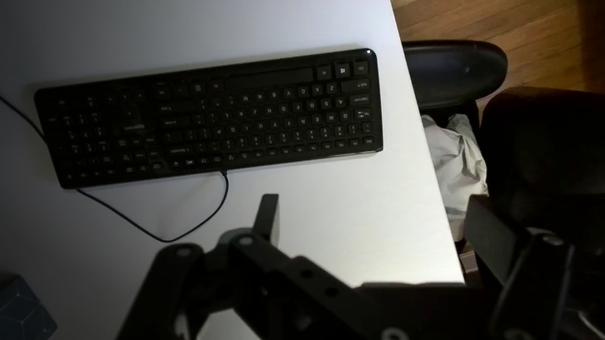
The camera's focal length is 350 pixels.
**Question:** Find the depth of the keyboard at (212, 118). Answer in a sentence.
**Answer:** The keyboard at (212, 118) sits 459 millimeters from the camera.

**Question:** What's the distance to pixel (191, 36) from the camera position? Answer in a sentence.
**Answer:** The image puts pixel (191, 36) at a depth of 443 millimeters.

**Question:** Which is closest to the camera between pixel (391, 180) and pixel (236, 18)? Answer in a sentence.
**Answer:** Comparing how far pixel (391, 180) and pixel (236, 18) are from the camera, the nearer is pixel (236, 18).

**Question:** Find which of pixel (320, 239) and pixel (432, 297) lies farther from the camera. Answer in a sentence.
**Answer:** Of pixel (320, 239) and pixel (432, 297), the more distant from the viewpoint is pixel (320, 239).

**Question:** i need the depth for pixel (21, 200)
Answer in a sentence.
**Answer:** Pixel (21, 200) has a depth from the camera of 513 millimeters.

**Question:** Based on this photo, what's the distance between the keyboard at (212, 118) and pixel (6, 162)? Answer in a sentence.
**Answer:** The segment joining the keyboard at (212, 118) and pixel (6, 162) has a length of 308 millimeters.

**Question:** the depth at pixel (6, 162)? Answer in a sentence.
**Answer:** The distance between the lens and pixel (6, 162) is 492 millimeters.

